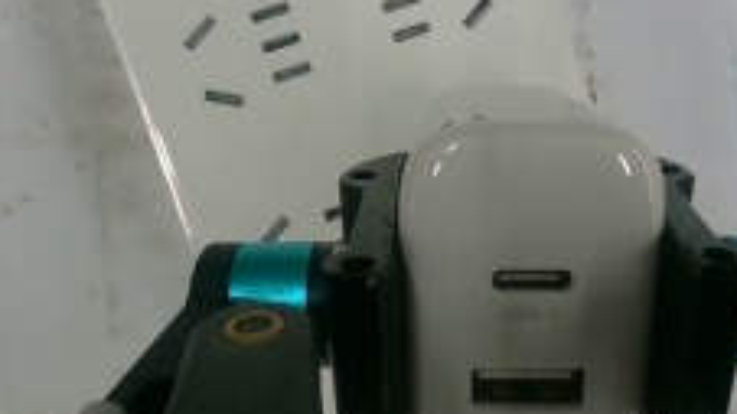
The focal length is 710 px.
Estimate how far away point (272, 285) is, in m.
0.084
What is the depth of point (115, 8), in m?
0.138
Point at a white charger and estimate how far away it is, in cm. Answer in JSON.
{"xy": [533, 187], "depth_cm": 8.6}
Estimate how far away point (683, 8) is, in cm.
18.1
